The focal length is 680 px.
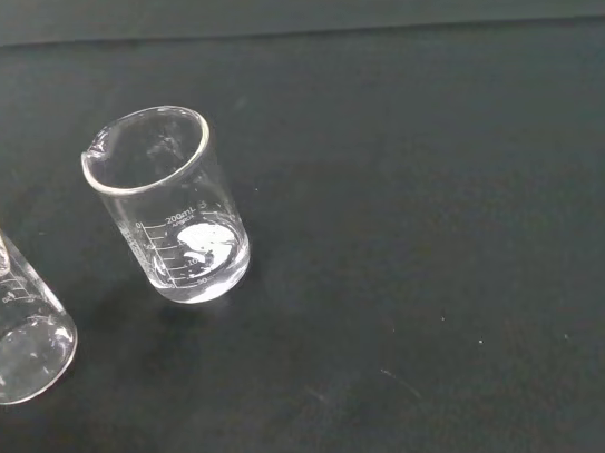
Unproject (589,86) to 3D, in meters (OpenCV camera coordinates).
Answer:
(0.189, -0.093, 0.455)

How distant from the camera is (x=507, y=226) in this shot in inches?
15.37

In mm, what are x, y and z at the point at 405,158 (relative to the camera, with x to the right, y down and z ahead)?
(67, -44, 444)

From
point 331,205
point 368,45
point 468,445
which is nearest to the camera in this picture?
point 468,445

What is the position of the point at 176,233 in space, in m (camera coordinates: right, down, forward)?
(-0.067, 0.004, 0.359)

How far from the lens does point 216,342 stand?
376 mm

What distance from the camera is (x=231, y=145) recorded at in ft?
1.607

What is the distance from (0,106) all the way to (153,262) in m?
0.308

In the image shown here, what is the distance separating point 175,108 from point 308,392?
0.548 feet

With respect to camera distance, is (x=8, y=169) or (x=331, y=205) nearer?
(x=331, y=205)

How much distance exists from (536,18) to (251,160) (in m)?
0.242

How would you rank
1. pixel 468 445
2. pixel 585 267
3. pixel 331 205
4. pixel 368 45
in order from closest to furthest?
pixel 468 445 < pixel 585 267 < pixel 331 205 < pixel 368 45

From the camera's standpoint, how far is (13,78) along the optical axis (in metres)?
0.616

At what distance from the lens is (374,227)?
41.0 centimetres

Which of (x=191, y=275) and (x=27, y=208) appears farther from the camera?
(x=27, y=208)

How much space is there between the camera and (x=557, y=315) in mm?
347

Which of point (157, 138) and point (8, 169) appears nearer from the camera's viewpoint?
point (157, 138)

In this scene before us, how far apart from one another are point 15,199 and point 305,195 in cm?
22.1

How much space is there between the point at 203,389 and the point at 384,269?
119 mm

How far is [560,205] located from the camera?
0.393 metres

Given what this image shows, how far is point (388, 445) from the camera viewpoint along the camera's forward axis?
12.55 inches

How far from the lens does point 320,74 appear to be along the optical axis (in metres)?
0.526

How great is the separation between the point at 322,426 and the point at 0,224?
0.945ft
